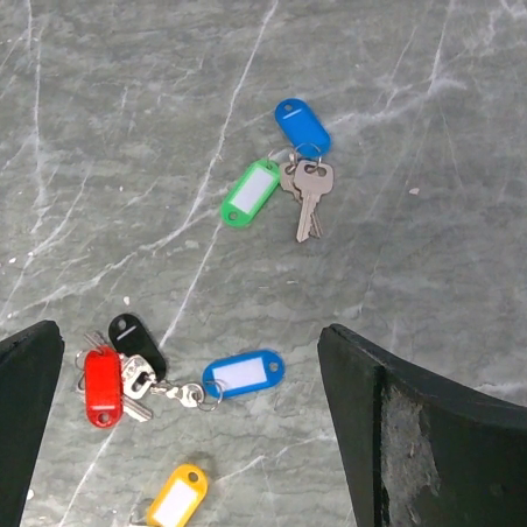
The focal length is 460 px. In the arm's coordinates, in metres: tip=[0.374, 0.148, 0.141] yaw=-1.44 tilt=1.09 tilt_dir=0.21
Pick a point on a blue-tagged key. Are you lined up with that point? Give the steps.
Blue-tagged key: pixel (243, 373)
Spot straight below the gripper: (233, 348)
Offset right in the picture ≈ 0.006 m
Offset up in the picture ≈ -0.015 m
Picture right, in the arm's axes = (cos(yaw), sin(yaw)) = (cos(-1.44), sin(-1.44)) = (0.130, -0.991)
Picture up, in the arm's axes = (-sin(yaw), cos(yaw)) = (0.991, 0.130)
Move = offset right × picture right + offset up × picture up = 0.006 × (0.130, -0.991) + (-0.015) × (0.991, 0.130) = (-0.014, -0.008) m
New position = tip + move = (0.374, 0.148) + (-0.014, -0.008) = (0.360, 0.140) m
Distance to move = √((-0.014)² + (-0.008)²) = 0.016 m
Lined up (within 0.02 m)? 0.016 < 0.02, so yes
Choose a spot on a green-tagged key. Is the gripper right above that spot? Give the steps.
Green-tagged key: pixel (250, 192)
Spot straight below the gripper: (233, 348)
Offset right in the picture ≈ 0.012 m
Offset up in the picture ≈ 0.097 m
Picture right, in the arm's axes = (cos(yaw), sin(yaw)) = (cos(-1.44), sin(-1.44)) = (0.130, -0.991)
Picture up, in the arm's axes = (-sin(yaw), cos(yaw)) = (0.991, 0.130)
Move = offset right × picture right + offset up × picture up = 0.012 × (0.130, -0.991) + 0.097 × (0.991, 0.130) = (0.098, 0.001) m
New position = tip + move = (0.374, 0.148) + (0.098, 0.001) = (0.472, 0.149) m
Distance to move = √(0.098² + 0.001²) = 0.098 m
Lined up (within 0.02 m)? 0.098 ≥ 0.02, so no
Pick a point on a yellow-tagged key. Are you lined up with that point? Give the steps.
Yellow-tagged key: pixel (175, 498)
Spot straight below the gripper: (233, 348)
Offset right in the picture ≈ -0.032 m
Offset up in the picture ≈ -0.085 m
Picture right, in the arm's axes = (cos(yaw), sin(yaw)) = (cos(-1.44), sin(-1.44)) = (0.130, -0.991)
Picture up, in the arm's axes = (-sin(yaw), cos(yaw)) = (0.991, 0.130)
Move = offset right × picture right + offset up × picture up = -0.032 × (0.130, -0.991) + (-0.085) × (0.991, 0.130) = (-0.088, 0.021) m
New position = tip + move = (0.374, 0.148) + (-0.088, 0.021) = (0.286, 0.169) m
Distance to move = √((-0.088)² + 0.021²) = 0.090 m
Lined up (within 0.02 m)? 0.090 ≥ 0.02, so no
